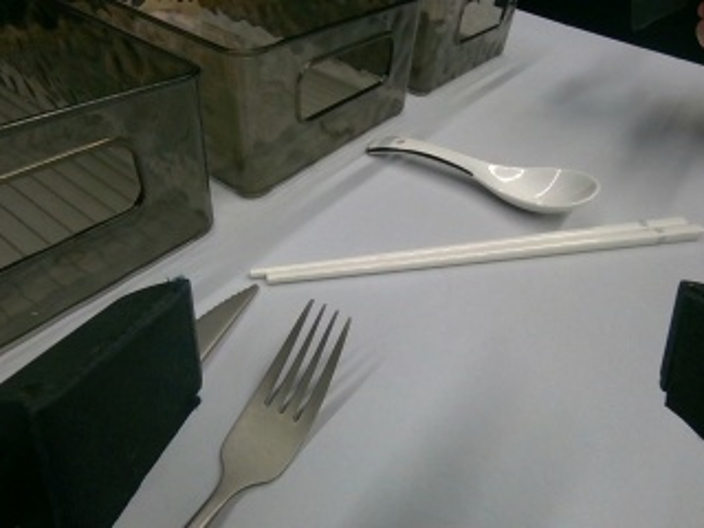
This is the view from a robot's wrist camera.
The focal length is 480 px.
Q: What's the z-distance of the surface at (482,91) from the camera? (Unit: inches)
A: 14.6 in.
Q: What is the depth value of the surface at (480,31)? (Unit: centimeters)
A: 37.5 cm.
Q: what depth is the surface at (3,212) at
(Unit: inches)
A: 9.0 in.
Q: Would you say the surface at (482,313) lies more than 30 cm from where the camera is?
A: No.
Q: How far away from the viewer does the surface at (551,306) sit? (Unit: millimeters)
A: 216 mm.
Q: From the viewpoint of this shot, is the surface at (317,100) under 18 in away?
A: Yes.
